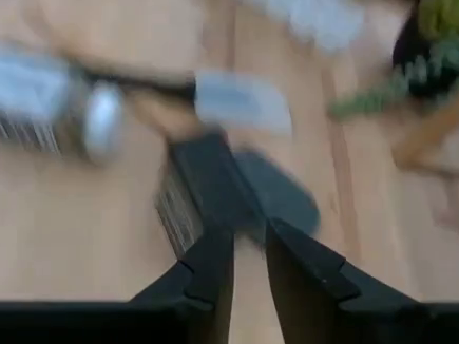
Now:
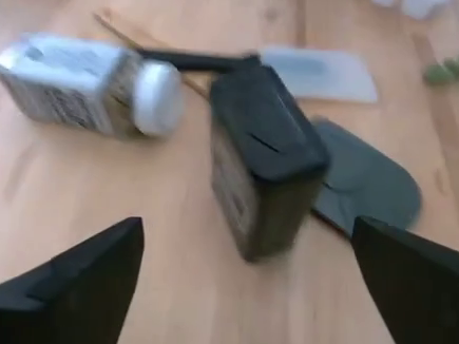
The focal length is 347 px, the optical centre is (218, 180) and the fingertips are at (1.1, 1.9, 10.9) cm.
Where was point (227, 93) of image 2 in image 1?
[186, 152]
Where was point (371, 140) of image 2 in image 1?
[286, 166]
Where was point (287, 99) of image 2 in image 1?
[235, 162]
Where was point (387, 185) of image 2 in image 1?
[296, 207]
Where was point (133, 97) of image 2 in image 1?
[85, 127]
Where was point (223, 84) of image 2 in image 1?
[183, 145]
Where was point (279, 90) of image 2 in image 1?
[227, 156]
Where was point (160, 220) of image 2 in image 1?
[108, 232]
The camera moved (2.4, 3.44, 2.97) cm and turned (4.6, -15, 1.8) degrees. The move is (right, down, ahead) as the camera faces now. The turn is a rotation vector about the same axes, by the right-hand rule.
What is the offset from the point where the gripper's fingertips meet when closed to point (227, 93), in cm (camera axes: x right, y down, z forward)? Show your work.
In image 1: (186, 152)
Lens distortion: small
Without the rotation = (186, 152) rotated by (-4.6, 15, -1.8) degrees = (277, 180)
Parallax in y = 180 − 93 = 87 px
Pixels from centre = 180 − 180 = 0 px
Depth = (focal length × move down − pixels from centre × move ahead) / parallax = (347 × 3.44 − 0 × 2.97) / 87 = (1193.68 − 0) / 87 = 1193.68 / 87 = 13.7 cm
Right of the camera = (x − centre x) × depth / focal length = (227 − 218) × 13.7 / 347 = 0.4 cm
Down from the camera = (y − centre y) × depth / focal length = (93 − 180) × 13.7 / 347 = -3.4 cm
From the fingertips = (right, down, depth) − fingertips = (0.4, -3.4, 13.7) − (1.1, 1.9, 10.9) = (-0.7, -5.3, 2.8) cm
Would the fingertips close on that exact spot? no
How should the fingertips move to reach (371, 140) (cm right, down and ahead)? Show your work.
In image 1: (286, 166)
Lens distortion: small
Without the rotation = (286, 166) rotated by (-4.6, 15, -1.8) degrees = (388, 190)
Parallax in y = 190 − 140 = 50 px
Pixels from centre = 190 − 180 = 10 px
Depth = (focal length × move down − pixels from centre × move ahead) / parallax = (347 × 3.44 − 10 × 2.97) / 50 = (1193.68 − 29.7) / 50 = 1163.98 / 50 = 23.3 cm
Right of the camera = (x − centre x) × depth / focal length = (371 − 218) × 23.3 / 347 = 10.3 cm
Down from the camera = (y − centre y) × depth / focal length = (140 − 180) × 23.3 / 347 = -2.7 cm
From the fingertips = (right, down, depth) − fingertips = (10.3, -2.7, 23.3) − (1.1, 1.9, 10.9) = (9.2, -4.6, 12.4) cm
Would the fingertips close on that exact spot? no
